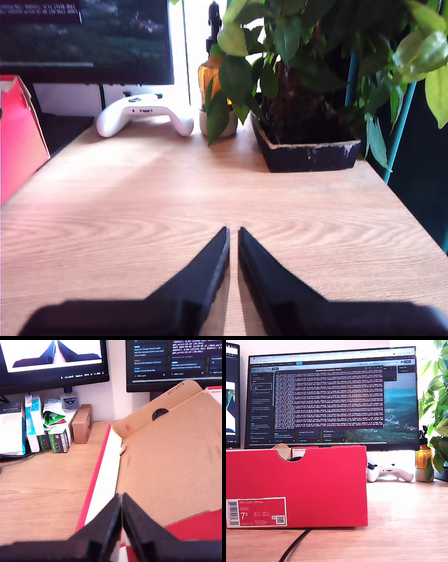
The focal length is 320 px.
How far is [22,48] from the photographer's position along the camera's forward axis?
1.264ft

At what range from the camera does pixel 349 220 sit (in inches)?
13.29

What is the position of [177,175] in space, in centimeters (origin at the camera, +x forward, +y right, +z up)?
(41.7, -6.6, -1.0)

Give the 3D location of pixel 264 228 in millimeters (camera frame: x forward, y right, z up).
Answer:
(325, 38, -62)

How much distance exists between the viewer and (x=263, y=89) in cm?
40.7

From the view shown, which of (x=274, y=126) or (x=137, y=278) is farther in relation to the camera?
(x=274, y=126)

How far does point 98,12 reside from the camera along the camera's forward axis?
362 millimetres

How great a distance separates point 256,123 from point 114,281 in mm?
284

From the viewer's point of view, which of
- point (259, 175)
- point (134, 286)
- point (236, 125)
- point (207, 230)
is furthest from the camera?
point (236, 125)

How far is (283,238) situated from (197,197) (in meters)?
0.115

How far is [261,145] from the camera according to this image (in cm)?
45.2

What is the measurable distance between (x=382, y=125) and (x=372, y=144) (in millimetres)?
79

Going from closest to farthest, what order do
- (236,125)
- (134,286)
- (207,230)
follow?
(134,286), (207,230), (236,125)

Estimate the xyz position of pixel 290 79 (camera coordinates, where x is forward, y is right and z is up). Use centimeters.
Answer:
(43.0, 8.4, 11.9)

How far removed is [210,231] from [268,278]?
0.239 m

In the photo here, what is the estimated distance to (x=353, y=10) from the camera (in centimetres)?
35.3

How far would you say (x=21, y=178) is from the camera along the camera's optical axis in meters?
0.393

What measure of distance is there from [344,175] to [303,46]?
0.565ft

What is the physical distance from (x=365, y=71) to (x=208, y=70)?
0.204m

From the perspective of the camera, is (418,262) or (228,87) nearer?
(418,262)

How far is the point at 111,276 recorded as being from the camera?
277mm

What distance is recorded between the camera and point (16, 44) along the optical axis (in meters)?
0.383

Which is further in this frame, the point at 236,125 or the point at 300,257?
the point at 236,125
